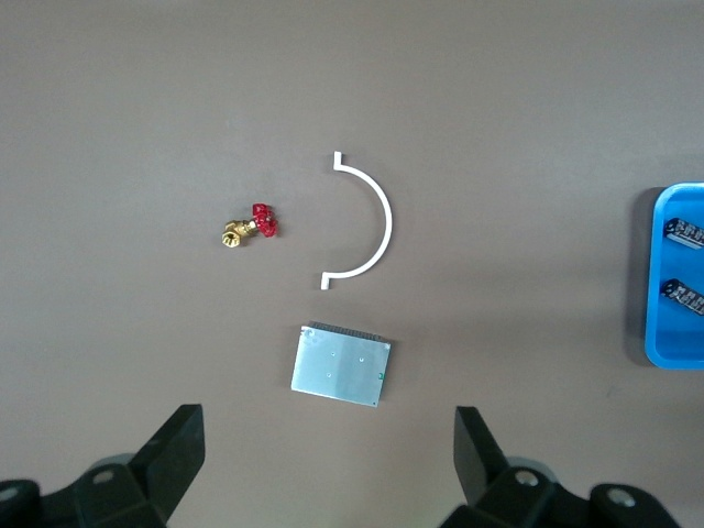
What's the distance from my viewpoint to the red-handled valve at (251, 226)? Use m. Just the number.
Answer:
0.61
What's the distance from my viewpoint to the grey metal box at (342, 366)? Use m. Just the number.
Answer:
0.62
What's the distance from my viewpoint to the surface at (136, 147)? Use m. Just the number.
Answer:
0.63
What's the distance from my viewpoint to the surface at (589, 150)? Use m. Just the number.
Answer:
0.60
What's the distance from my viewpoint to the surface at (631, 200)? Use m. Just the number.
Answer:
0.61
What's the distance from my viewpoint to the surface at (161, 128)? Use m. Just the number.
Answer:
0.63
